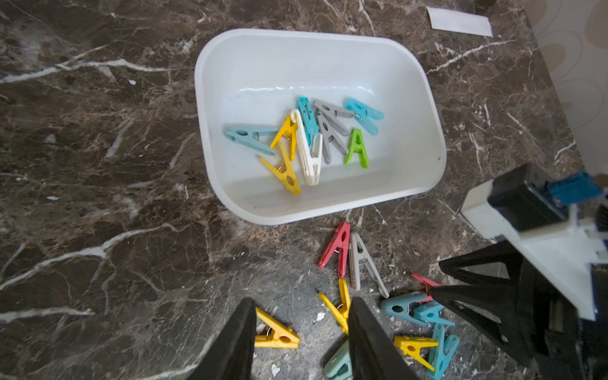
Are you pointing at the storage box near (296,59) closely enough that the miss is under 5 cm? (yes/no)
no

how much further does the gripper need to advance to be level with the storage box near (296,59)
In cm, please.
roughly 19.7 cm

